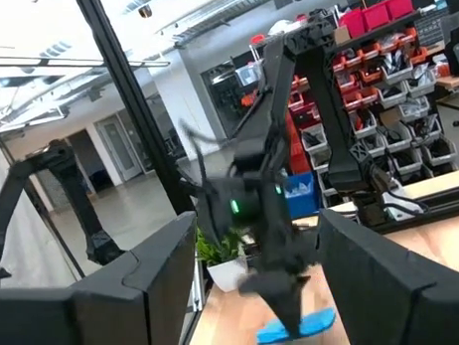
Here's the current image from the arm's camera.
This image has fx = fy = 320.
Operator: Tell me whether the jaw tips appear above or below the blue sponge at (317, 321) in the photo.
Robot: Above.
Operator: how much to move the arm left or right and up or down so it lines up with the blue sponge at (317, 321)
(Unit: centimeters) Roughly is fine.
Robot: right by 12; down by 29
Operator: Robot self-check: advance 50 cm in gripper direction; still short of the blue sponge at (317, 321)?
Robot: No.
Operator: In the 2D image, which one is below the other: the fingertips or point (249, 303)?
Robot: Point (249, 303).
